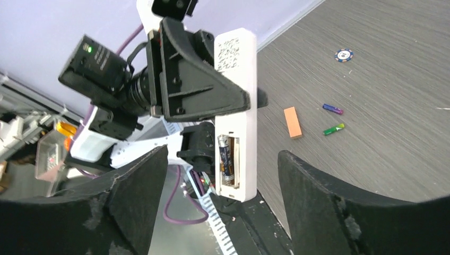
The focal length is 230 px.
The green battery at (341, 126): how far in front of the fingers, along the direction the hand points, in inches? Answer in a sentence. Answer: The approach-axis offset between the TCP and the green battery at (341, 126) is 8.8 in.
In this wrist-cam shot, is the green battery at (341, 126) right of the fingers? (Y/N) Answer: Y
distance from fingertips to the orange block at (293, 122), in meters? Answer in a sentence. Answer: The gap between the jaw tips and the orange block at (293, 122) is about 0.401 m.
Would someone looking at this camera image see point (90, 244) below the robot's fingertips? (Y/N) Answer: Y.
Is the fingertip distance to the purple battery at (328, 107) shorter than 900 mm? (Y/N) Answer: Y
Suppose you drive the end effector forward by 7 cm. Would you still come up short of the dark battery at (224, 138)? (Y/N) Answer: N
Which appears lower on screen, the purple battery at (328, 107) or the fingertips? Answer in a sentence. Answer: In the shot, the fingertips appear lower than the purple battery at (328, 107).
